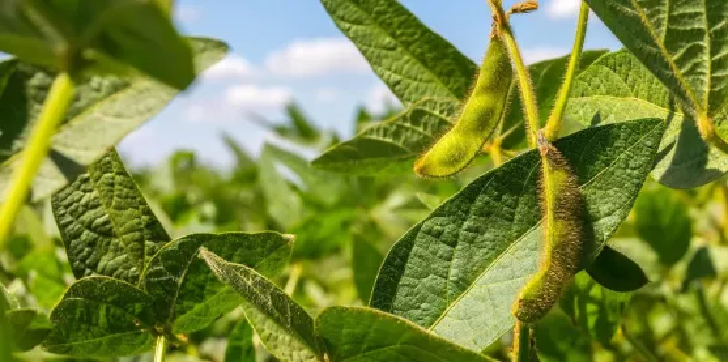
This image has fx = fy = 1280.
the depth at the leaf midrib at (x=531, y=230)?
Answer: 14.3 inches
Work out how far the large green leaf at (x=507, y=234) is from the camera's viewpoint.
Answer: 14.4 inches
Estimate how far from the lens the spot at pixel (x=671, y=47) is.
Answer: 14.9 inches
Work out how far the fuzzy green pod at (x=554, y=237) is from the camera's viewpoint.
Answer: 13.8 inches
Quick one: depth of the spot at pixel (x=371, y=158)?
Answer: 19.2 inches
How far away from the viewer does the spot at pixel (x=548, y=259) sit?
Answer: 13.7 inches
